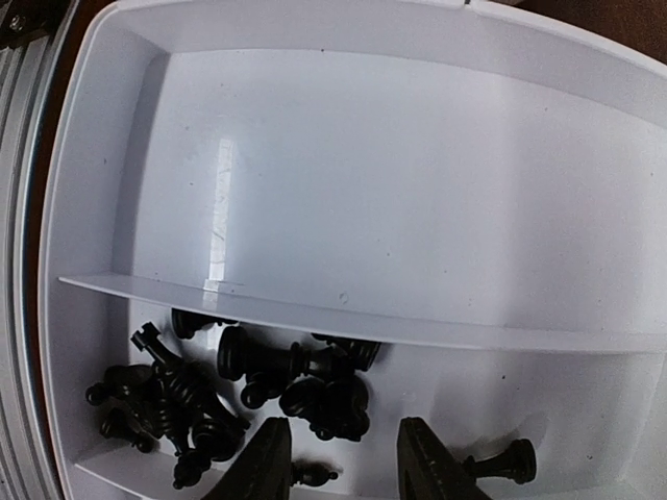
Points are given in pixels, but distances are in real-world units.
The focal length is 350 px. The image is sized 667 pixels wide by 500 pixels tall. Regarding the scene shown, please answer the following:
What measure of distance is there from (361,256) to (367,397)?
5.2 centimetres

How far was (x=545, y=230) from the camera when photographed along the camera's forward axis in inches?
4.66

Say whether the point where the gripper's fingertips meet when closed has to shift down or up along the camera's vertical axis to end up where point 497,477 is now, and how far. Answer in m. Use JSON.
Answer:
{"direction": "down", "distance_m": 0.044}

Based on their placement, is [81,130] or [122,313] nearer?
[81,130]

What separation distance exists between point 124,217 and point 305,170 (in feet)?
0.261

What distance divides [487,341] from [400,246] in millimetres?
44

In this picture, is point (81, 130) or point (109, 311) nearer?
point (81, 130)

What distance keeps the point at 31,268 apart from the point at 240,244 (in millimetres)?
129

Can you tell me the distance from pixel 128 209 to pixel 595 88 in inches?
7.78

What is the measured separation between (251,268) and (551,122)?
131mm

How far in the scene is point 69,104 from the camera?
0.094 metres

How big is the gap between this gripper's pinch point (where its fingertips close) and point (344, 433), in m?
0.022

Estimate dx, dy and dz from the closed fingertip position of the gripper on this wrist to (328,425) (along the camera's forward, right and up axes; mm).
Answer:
(19, -5, -7)

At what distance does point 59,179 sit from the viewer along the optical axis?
0.313ft

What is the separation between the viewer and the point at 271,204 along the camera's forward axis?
0.126 metres

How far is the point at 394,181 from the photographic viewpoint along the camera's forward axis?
0.123m

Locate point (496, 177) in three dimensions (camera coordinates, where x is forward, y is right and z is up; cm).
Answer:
(12.0, 5.8, 2.6)

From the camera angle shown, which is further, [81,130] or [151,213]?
[151,213]

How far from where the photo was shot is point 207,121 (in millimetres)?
128

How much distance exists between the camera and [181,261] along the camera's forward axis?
128 mm

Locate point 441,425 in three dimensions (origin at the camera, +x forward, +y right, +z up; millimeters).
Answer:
(120, 40, -68)

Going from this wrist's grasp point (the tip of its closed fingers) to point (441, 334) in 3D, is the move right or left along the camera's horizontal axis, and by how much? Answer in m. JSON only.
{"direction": "right", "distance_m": 0.031}

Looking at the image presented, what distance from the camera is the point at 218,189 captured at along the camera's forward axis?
0.127 meters

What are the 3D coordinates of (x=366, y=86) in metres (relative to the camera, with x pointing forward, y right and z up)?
(0.123, 0.010, 0.060)

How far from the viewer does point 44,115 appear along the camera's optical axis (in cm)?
14.0
